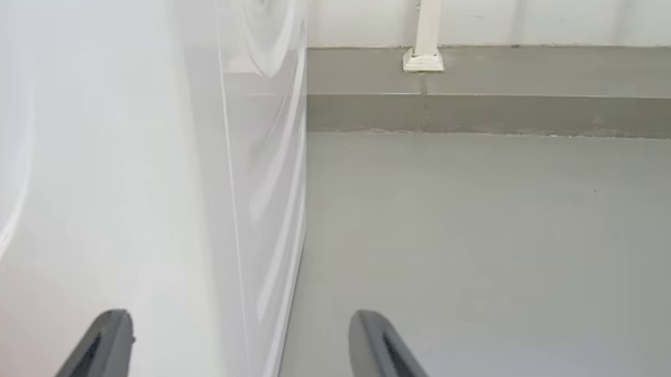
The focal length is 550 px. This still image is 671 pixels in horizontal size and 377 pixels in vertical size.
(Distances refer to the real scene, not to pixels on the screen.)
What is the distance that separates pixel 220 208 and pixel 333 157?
727 millimetres

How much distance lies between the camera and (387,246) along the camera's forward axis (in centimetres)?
79.9

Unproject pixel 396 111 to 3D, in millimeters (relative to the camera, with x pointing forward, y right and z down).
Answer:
(1078, 102, -134)

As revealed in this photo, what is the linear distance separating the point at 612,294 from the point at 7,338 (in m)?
0.69

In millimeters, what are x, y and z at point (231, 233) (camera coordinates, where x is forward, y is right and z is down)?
(315, -60, 26)

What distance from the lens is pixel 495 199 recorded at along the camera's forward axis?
0.92 meters

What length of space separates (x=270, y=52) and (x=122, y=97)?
8.25 inches

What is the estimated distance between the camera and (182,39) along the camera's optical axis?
0.22 metres

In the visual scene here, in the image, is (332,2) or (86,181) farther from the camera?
(332,2)

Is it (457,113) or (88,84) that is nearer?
(88,84)

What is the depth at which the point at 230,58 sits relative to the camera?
30.0cm

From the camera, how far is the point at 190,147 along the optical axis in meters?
0.24

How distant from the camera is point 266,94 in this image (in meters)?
0.42

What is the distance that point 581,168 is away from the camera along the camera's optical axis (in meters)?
1.00

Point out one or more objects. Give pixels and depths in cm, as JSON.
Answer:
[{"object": "white washing machine", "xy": [89, 116], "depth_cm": 23.5}]

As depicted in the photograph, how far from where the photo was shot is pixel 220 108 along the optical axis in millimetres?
282

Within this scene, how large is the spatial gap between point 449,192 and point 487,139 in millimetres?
186

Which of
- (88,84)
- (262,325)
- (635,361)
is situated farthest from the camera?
(635,361)
